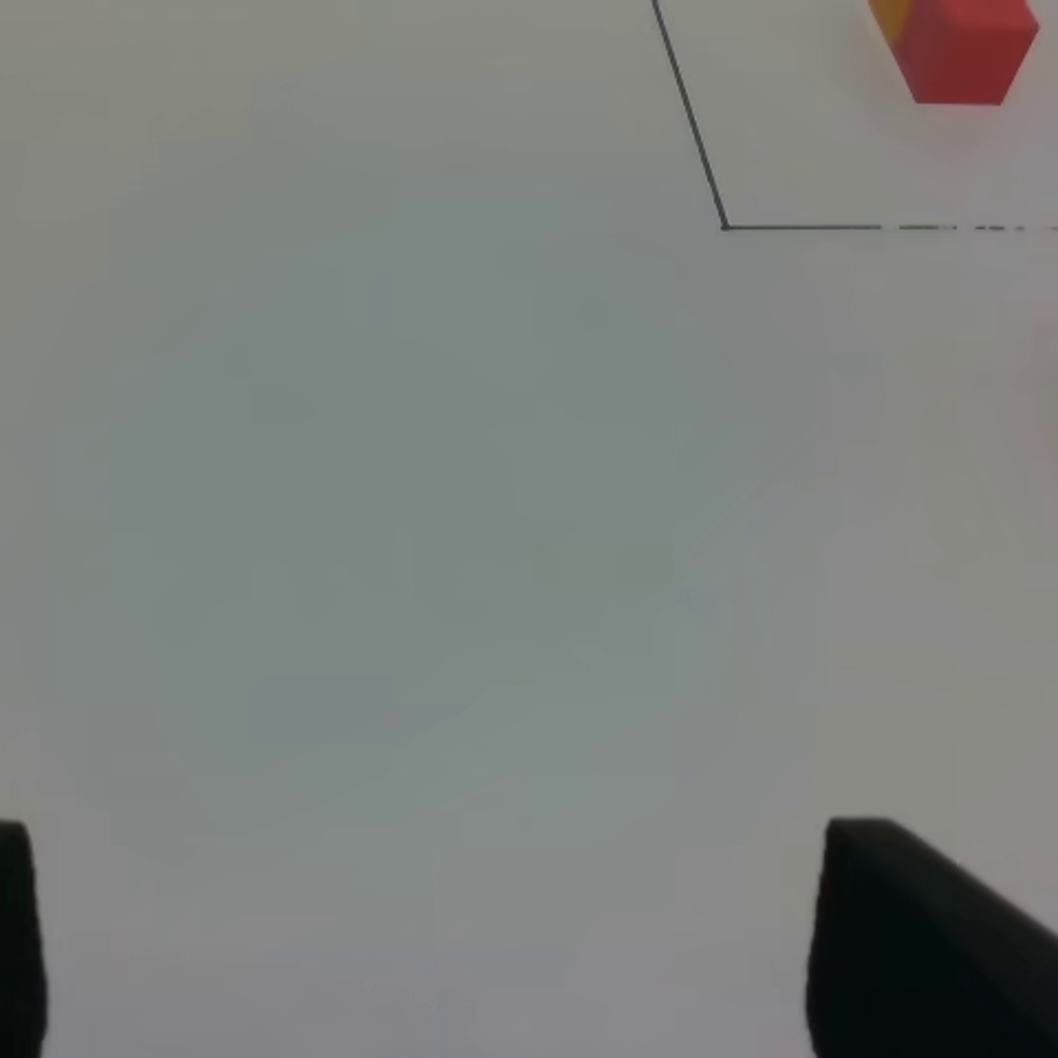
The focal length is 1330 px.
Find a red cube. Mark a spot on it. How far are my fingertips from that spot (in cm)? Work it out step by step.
Where the fingertips would meet: pixel (441, 863), depth: about 12.4 cm
Red cube: pixel (957, 49), depth: about 59.5 cm
Forward = object depth - fingertip depth = 59.5 - 12.4 = 47.1 cm
Right of the fingertips: about 24.0 cm
Down from the fingertips: about -24.5 cm
Total distance = sqrt(forward^2 + right^2 + down^2) = sqrt(47.1^2 + 24.0^2 + (-24.5)^2) = 58.3 cm
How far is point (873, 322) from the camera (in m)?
0.515
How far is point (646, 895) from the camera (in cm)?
36.1
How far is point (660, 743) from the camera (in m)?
0.390
